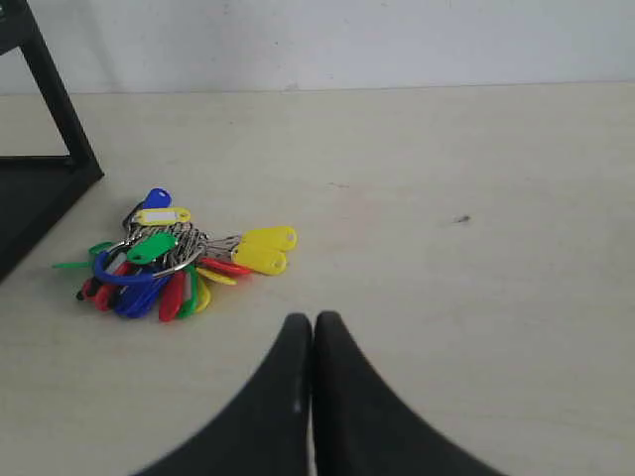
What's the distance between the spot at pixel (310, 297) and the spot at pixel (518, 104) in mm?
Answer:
386
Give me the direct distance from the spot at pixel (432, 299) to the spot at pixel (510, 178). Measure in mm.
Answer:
180
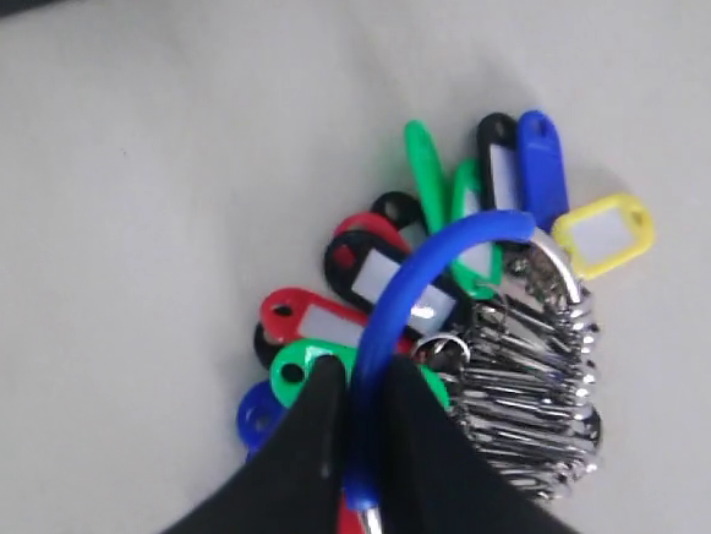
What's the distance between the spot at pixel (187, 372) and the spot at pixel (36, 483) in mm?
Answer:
44
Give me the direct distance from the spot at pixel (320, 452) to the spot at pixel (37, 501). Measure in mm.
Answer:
113
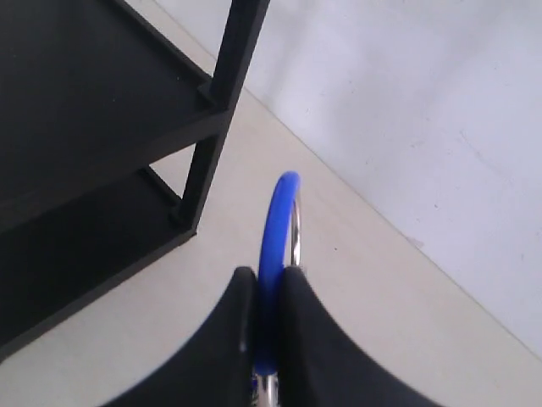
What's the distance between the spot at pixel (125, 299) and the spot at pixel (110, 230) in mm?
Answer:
72
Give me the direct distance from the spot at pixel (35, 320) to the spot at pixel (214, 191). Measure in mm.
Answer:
237
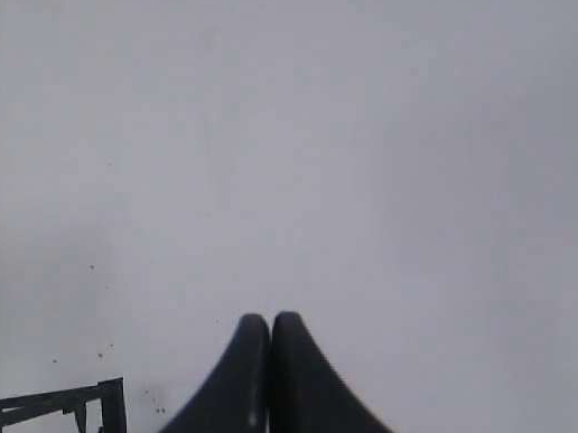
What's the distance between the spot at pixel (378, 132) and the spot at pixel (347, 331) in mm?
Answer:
189
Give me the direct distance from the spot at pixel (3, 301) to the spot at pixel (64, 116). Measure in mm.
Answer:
208
